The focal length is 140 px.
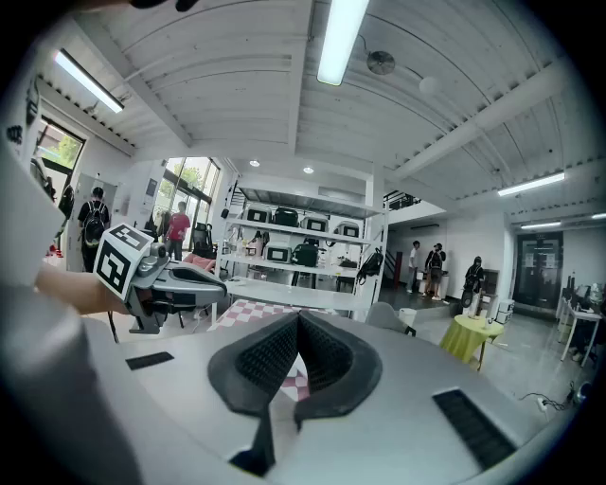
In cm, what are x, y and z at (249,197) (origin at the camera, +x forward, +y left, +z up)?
(201.9, 76.6, 63.5)

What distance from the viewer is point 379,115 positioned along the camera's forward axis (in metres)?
1.27

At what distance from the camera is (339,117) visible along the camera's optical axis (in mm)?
1477

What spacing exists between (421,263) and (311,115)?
547.5cm

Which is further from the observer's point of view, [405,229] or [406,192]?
[405,229]

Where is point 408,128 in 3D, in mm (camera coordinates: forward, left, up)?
(1303, -1386, 1443)

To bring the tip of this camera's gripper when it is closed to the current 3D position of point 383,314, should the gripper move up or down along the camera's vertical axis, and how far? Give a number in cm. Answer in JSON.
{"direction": "down", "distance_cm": 72.9}

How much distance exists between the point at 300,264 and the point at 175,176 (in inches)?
214.68

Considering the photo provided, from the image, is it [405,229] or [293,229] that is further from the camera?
[405,229]

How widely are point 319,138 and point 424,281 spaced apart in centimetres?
508.6

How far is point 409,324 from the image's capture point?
2.00 metres

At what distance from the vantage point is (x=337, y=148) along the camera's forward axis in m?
2.09

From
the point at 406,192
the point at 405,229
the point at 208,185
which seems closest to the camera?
the point at 406,192

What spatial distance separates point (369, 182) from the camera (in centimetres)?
232.7

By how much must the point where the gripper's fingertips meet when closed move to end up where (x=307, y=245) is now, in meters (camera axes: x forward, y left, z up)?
(1.633, -0.083, -0.016)

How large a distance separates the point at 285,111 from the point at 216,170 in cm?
659.2

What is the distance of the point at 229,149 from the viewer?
2105mm

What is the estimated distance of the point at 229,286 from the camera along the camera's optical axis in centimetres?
157.8

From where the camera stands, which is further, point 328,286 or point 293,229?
point 328,286

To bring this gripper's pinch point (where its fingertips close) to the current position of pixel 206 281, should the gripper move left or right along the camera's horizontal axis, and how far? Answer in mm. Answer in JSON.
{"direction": "left", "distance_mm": 142}

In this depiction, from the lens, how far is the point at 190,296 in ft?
0.54

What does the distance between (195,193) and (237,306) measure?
20.674ft

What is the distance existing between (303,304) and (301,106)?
2.38 metres

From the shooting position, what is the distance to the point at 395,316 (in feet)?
4.04

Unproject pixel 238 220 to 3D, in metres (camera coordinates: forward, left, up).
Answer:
(1.525, 0.704, 0.223)

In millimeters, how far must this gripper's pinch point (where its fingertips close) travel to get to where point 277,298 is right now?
1602

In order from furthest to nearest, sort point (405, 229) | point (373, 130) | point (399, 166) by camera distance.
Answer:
point (405, 229)
point (399, 166)
point (373, 130)
